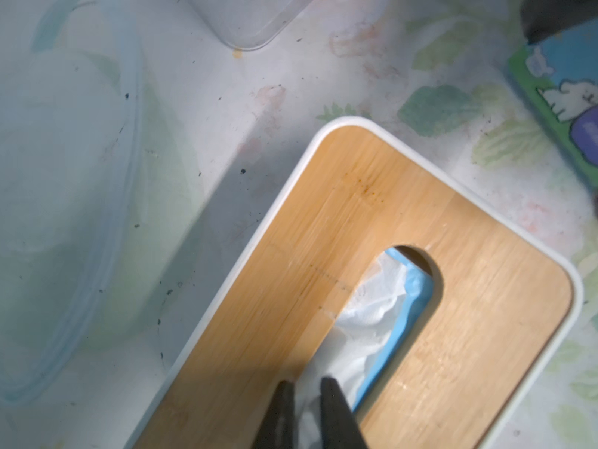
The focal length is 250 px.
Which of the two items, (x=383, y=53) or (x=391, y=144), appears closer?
(x=391, y=144)

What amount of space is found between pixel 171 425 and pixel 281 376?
0.046 meters

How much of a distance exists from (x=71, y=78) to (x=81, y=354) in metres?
0.177

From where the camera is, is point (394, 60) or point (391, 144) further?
point (394, 60)

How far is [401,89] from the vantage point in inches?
6.54

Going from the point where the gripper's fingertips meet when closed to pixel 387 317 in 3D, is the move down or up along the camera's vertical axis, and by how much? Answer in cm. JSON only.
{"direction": "up", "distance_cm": 2.0}

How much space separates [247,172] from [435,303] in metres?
0.131

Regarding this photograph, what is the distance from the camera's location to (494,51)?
163mm

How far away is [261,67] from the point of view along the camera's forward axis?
172 mm

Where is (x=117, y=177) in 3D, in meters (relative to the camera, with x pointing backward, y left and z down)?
(-0.177, 0.122, -0.029)

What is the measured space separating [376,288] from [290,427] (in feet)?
0.183

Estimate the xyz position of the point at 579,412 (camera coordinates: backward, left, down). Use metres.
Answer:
(-0.154, -0.189, 0.118)

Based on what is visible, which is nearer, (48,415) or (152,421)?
(152,421)

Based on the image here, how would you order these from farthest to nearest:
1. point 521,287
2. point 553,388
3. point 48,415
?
point 48,415 → point 553,388 → point 521,287

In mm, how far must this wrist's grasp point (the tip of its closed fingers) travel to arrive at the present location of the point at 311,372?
5

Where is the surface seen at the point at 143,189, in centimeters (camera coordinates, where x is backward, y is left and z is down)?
(-17.6, 10.4, -2.2)

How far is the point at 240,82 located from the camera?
0.173m

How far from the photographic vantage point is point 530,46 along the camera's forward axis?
0.144 m

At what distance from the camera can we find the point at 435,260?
0.098 meters

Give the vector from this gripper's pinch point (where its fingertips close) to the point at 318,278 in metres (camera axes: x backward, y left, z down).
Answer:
(-0.008, -0.005, -0.036)

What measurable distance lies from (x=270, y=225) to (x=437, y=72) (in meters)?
0.151

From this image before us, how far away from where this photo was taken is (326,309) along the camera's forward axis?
9.9 cm

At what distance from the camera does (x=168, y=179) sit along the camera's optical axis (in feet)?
0.573

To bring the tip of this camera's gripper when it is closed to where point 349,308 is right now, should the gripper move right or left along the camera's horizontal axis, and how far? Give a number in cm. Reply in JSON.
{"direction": "right", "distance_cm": 1.7}

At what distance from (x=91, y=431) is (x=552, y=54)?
364mm

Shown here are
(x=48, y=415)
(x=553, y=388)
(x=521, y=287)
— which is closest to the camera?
(x=521, y=287)

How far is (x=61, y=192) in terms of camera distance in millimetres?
179
